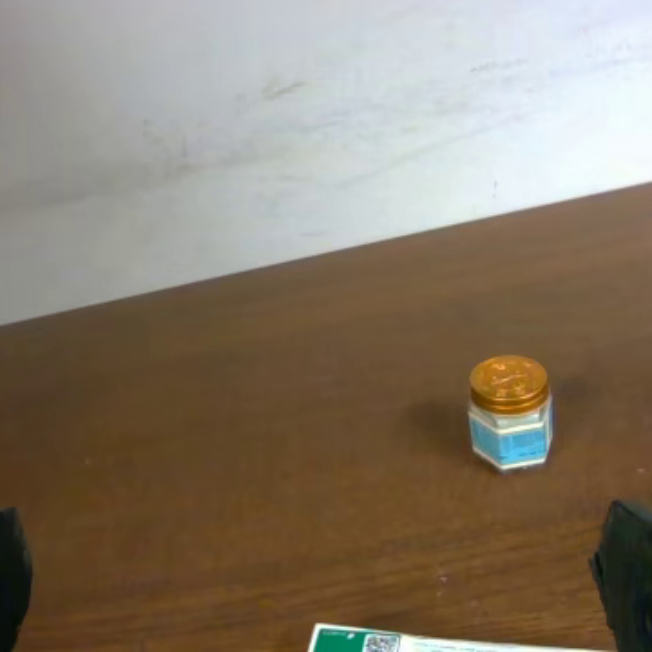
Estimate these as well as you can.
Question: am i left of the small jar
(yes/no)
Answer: yes

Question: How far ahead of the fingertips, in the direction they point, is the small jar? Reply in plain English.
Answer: The small jar is 0.177 m ahead.

